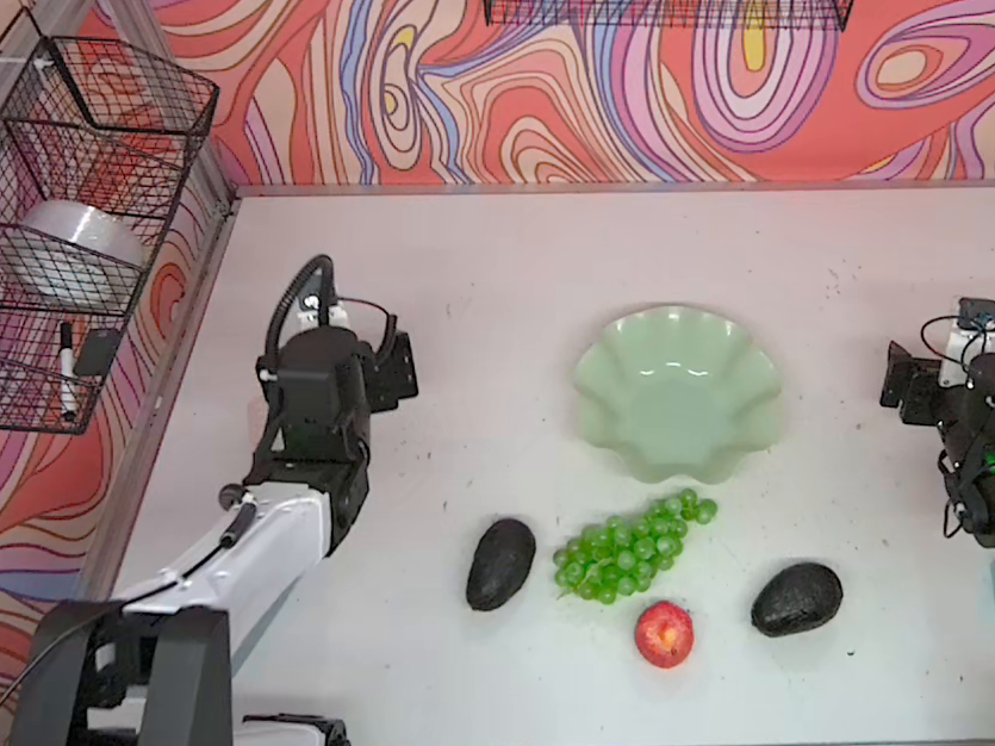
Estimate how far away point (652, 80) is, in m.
1.156
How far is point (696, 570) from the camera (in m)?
0.894
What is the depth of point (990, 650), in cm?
84.9
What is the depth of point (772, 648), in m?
0.838
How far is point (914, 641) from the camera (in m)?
0.849
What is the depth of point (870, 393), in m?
1.034
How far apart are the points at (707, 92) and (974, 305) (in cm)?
47.7
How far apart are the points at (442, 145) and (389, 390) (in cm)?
49.1
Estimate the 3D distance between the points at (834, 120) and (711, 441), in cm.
50.3
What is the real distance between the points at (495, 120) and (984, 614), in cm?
82.6
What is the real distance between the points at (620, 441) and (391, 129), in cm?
54.4
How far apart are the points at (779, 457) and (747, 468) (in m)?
0.042
